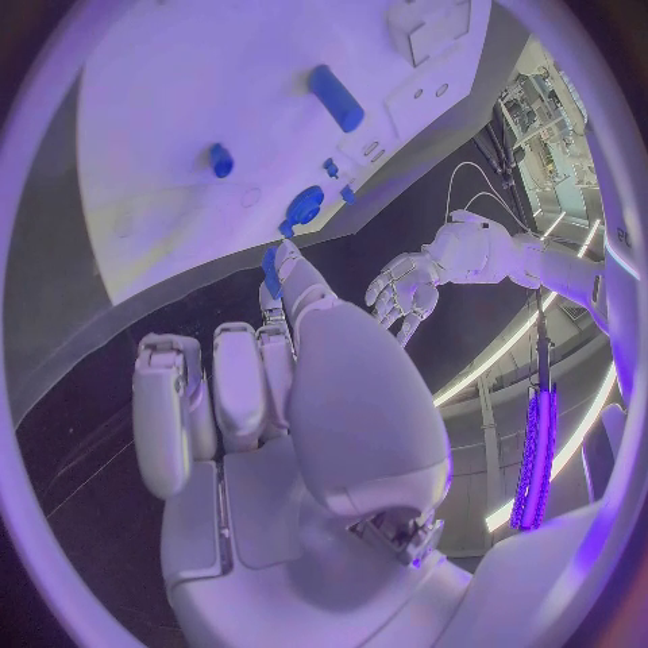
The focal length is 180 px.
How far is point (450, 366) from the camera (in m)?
1.069
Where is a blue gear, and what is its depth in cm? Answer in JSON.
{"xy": [304, 205], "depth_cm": 22.3}
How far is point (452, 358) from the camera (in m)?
1.049
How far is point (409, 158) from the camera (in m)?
0.318
